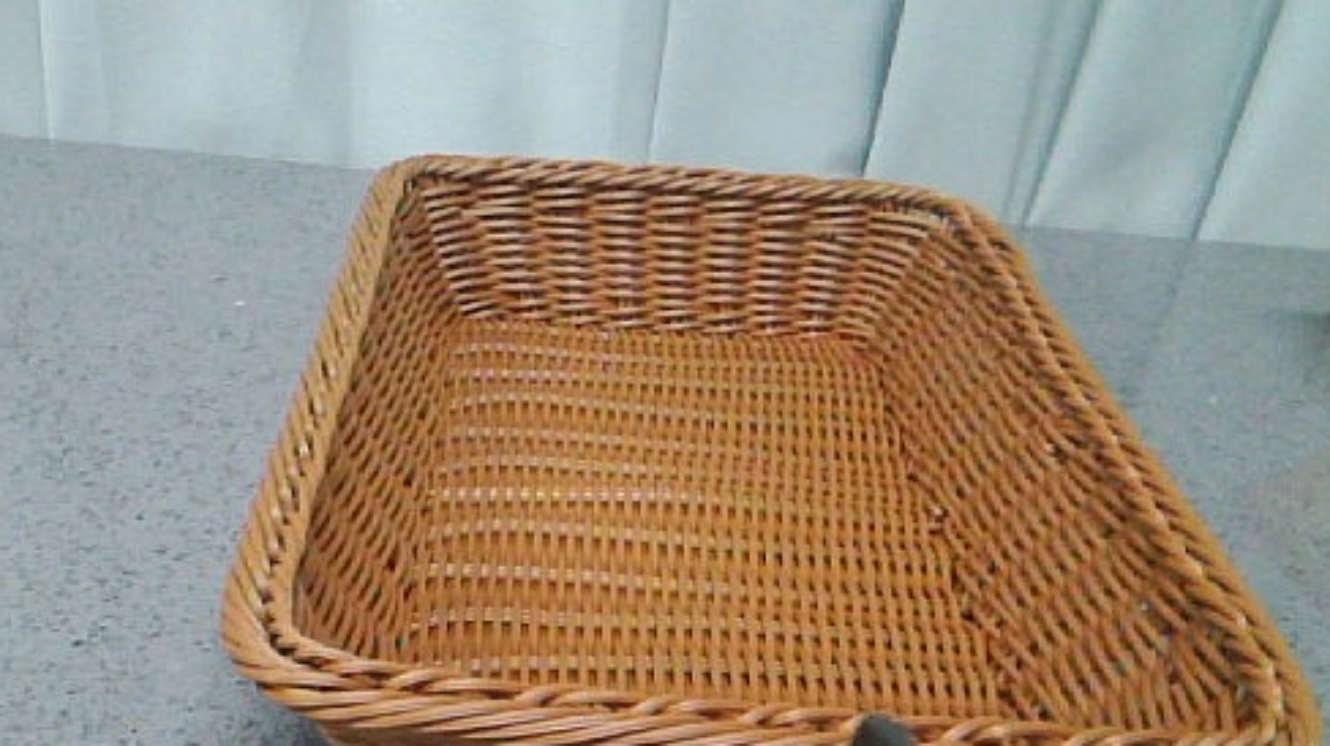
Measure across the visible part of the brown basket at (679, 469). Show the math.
Real size ≈ 24.1 cm
Edge pixels: (261, 485), (1198, 521)
Size in pixels = √((1198 - 261)² + (521 - 485)²) = 938 px
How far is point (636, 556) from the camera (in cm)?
41.7
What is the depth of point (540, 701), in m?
0.271
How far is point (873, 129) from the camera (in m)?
0.702
